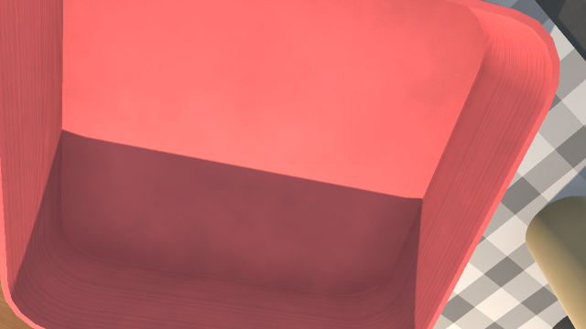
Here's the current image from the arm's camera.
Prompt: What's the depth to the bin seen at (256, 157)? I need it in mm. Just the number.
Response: 300

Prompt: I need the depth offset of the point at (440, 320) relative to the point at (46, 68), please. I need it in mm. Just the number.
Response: 142

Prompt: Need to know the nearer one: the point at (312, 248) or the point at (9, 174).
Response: point at (9, 174)

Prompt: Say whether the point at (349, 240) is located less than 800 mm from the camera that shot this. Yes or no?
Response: Yes

